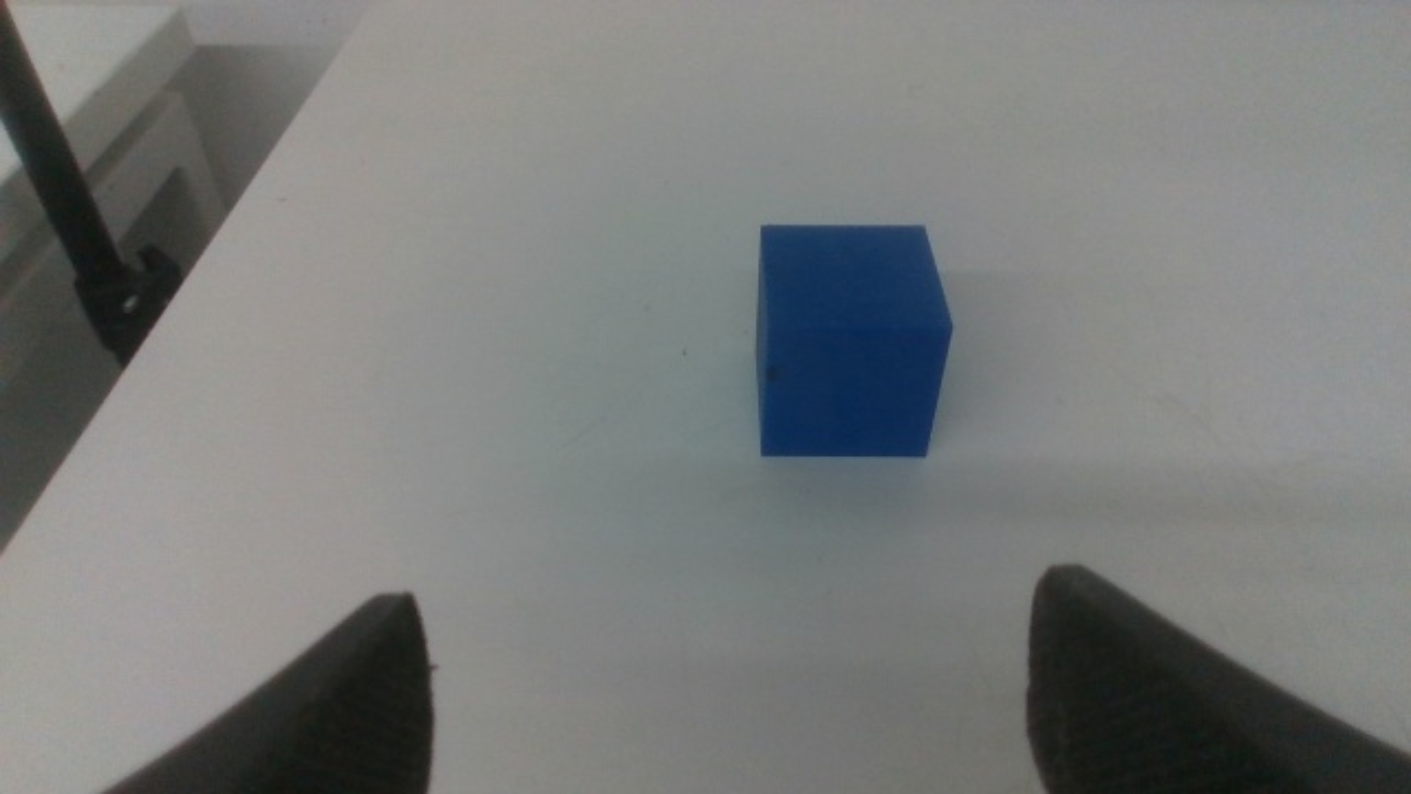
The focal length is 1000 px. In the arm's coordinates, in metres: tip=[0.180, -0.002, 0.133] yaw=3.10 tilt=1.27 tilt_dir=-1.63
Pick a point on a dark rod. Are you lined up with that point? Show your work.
Dark rod: pixel (31, 122)
Where the gripper would land if lowered straight down: below the picture
Gap right in the picture ≈ -0.270 m
Gap up in the picture ≈ 0.319 m
Picture right, in the arm's axes = (cos(yaw), sin(yaw)) = (cos(3.10), sin(3.10)) = (-0.999, 0.042)
Picture up, in the arm's axes = (-sin(yaw), cos(yaw)) = (-0.042, -0.999)
Move = gap right × picture right + gap up × picture up = -0.270 × (-0.999, 0.042) + 0.319 × (-0.042, -0.999) = (0.256, -0.330) m
New position = tip + move = (0.180, -0.002) + (0.256, -0.330) = (0.436, -0.332) m
Distance to move = √(0.256² + (-0.330)²) = 0.418 m
Lined up (within 0.02 m)? 0.418 ≥ 0.02, so no
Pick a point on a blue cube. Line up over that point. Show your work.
Blue cube: pixel (854, 316)
Where the gripper would land if lowered straight down: below the picture
Gap right in the picture ≈ 0.036 m
Gap up in the picture ≈ 0.138 m
Picture right, in the arm's axes = (cos(yaw), sin(yaw)) = (cos(3.10), sin(3.10)) = (-0.999, 0.042)
Picture up, in the arm's axes = (-sin(yaw), cos(yaw)) = (-0.042, -0.999)
Move = gap right × picture right + gap up × picture up = 0.036 × (-0.999, 0.042) + 0.138 × (-0.042, -0.999) = (-0.042, -0.136) m
New position = tip + move = (0.180, -0.002) + (-0.042, -0.136) = (0.138, -0.138) m
Distance to move = √((-0.042)² + (-0.136)²) = 0.142 m
Lined up before the move (within 0.02 m)? 0.142 ≥ 0.02, so no
